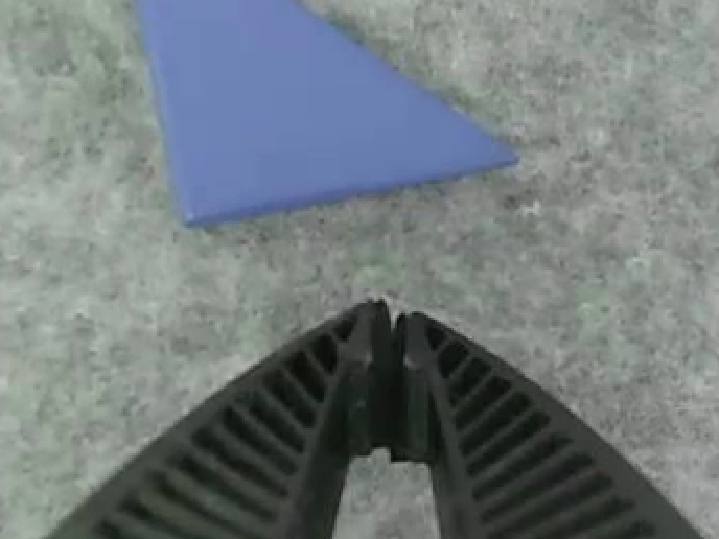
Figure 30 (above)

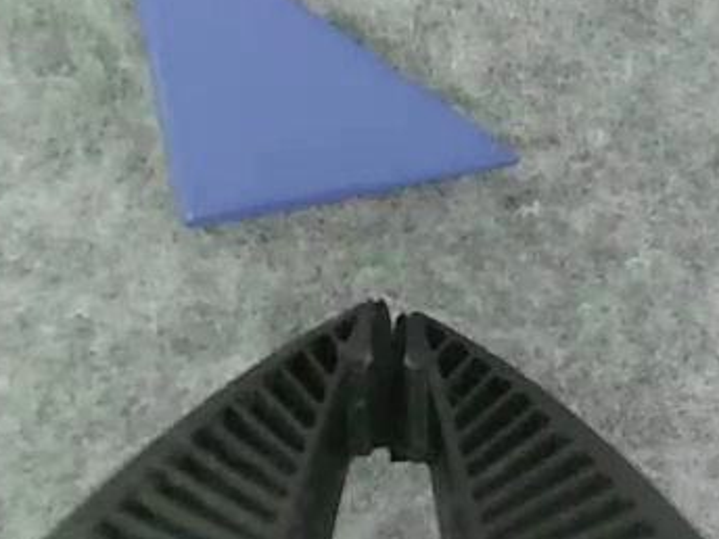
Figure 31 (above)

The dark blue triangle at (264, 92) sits 12.7 cm from the camera.
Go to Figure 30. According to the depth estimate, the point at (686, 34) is 14.3 cm from the camera.
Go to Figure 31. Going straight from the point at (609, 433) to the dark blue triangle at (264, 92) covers 7.2 cm.
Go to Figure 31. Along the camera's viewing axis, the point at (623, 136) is 14.2 cm out.
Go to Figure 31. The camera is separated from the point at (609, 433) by 14.4 cm.
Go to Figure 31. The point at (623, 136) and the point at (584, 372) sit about 3.6 cm from each other.
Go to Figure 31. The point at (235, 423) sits 10.9 cm from the camera.
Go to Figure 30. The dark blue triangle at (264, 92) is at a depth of 12.7 cm.
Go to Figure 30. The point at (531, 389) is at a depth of 11.1 cm.
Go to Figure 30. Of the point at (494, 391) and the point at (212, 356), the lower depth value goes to the point at (494, 391).
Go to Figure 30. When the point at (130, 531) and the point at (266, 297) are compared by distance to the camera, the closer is the point at (130, 531).
